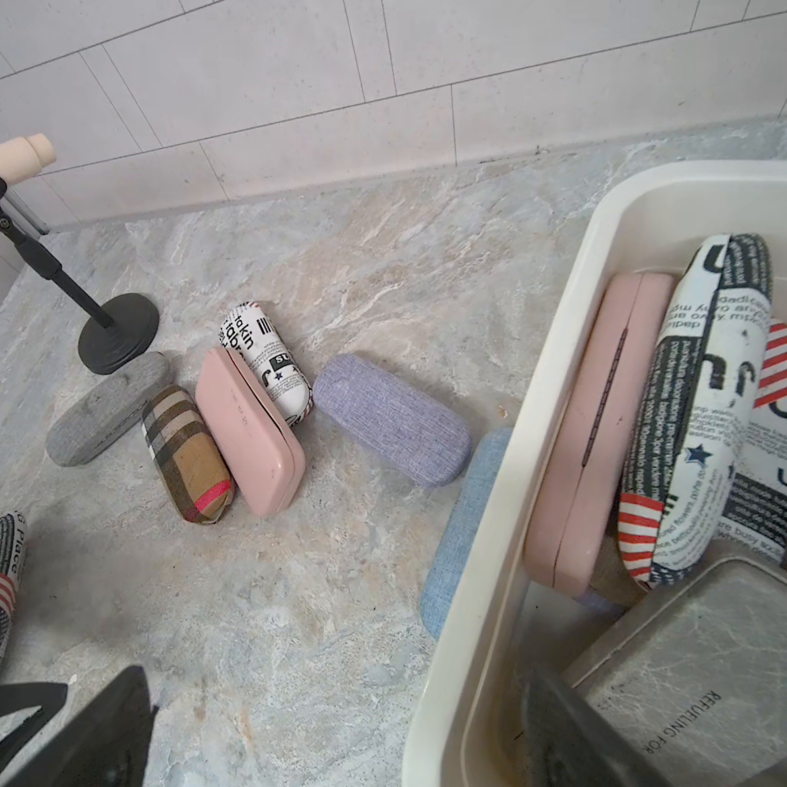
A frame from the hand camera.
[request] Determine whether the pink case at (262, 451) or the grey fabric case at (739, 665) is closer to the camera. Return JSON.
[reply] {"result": "grey fabric case"}
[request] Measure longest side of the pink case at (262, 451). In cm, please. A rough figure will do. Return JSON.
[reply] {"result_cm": 17}
